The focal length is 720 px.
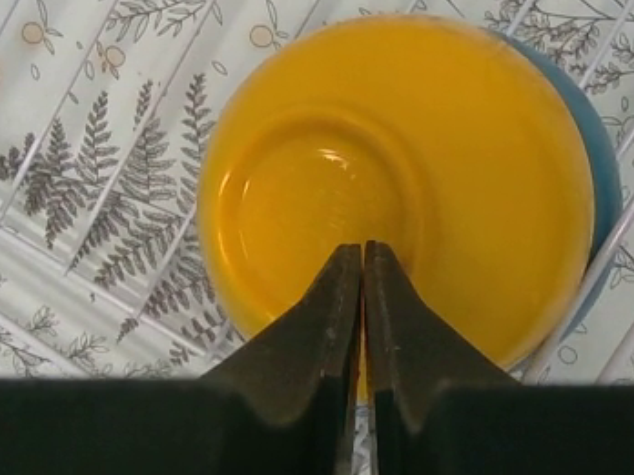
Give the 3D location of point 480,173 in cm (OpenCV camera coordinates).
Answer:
(3.5, -1.4, 15.0)

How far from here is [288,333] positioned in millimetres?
98

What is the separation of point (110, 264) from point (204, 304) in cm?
3.9

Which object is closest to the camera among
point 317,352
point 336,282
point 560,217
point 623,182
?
point 317,352

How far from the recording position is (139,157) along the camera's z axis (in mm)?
267

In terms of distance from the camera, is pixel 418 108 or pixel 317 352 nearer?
pixel 317 352

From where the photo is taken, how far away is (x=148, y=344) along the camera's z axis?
0.896ft

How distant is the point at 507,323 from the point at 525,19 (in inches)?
5.10

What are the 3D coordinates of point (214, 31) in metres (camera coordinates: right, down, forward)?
(-0.037, -0.075, 0.257)

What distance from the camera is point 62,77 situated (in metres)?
0.269

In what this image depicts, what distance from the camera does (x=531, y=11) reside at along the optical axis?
23.6cm

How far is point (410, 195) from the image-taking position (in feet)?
0.497

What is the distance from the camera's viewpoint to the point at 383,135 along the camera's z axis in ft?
0.494

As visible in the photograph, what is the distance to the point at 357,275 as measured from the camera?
4.96 inches

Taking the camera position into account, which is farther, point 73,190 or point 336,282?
point 73,190

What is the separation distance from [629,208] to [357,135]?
0.102m

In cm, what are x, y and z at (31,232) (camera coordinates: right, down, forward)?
(-10.7, -0.3, 27.7)

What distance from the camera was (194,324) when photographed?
26.9 centimetres

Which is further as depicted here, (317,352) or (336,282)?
(336,282)

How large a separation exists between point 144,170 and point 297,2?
0.272 ft

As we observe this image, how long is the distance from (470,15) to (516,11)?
0.016 meters

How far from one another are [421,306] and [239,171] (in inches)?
2.66

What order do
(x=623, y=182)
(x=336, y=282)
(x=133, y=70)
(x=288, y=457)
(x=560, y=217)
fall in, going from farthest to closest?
(x=133, y=70), (x=623, y=182), (x=560, y=217), (x=336, y=282), (x=288, y=457)
